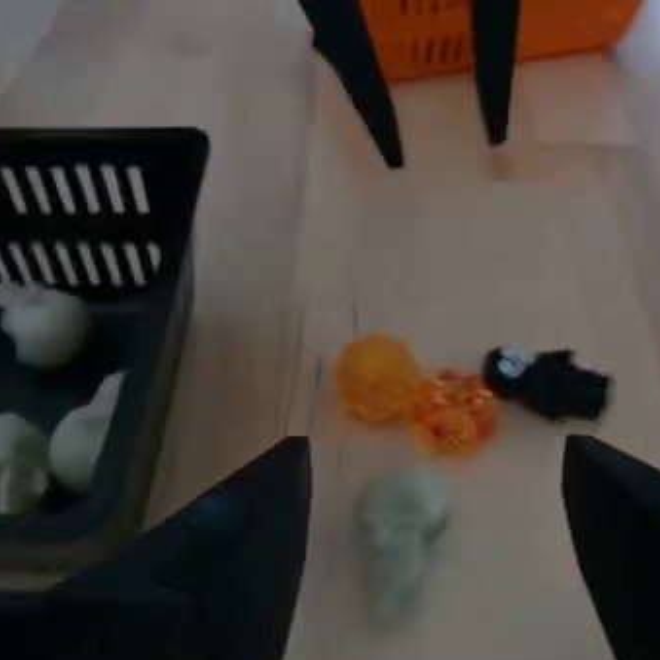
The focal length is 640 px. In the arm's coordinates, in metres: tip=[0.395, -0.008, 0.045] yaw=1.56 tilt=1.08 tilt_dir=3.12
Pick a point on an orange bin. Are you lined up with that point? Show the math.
Orange bin: at (421, 28)
Going straight down, the gripper lands at: (417, 557)
Gap right in the picture ≈ 0.008 m
Gap up in the picture ≈ 0.220 m
Picture right, in the arm's axes = (cos(yaw), sin(yaw)) = (cos(1.56), sin(1.56)) = (0.011, 1.000)
Picture up, in the arm's axes = (-sin(yaw), cos(yaw)) = (-1.000, 0.011)
Move = gap right × picture right + gap up × picture up = 0.008 × (0.011, 1.000) + 0.220 × (-1.000, 0.011) = (-0.220, 0.010) m
Goal = tip + move = (0.395, -0.008) + (-0.220, 0.010) = (0.175, 0.002) m
Length of the move = √((-0.220)² + 0.010²) = 0.220 m
Lined up (within 0.02 m)? 0.220 ≥ 0.02, so no
